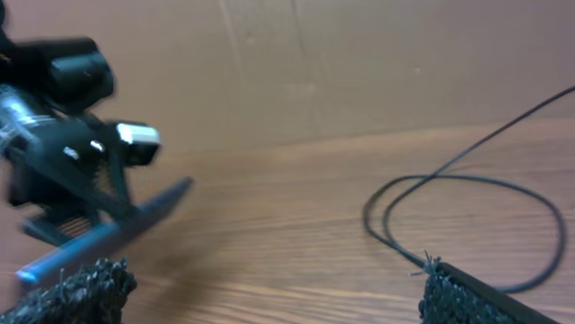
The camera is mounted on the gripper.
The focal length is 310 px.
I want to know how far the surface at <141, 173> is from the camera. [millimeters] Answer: 723 millimeters
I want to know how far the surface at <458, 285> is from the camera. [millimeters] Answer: 82 millimeters
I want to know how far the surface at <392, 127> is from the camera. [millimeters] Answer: 594 millimeters
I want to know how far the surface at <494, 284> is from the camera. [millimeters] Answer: 280 millimeters
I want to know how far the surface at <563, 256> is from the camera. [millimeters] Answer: 288 millimeters
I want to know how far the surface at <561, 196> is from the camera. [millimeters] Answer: 352 millimeters
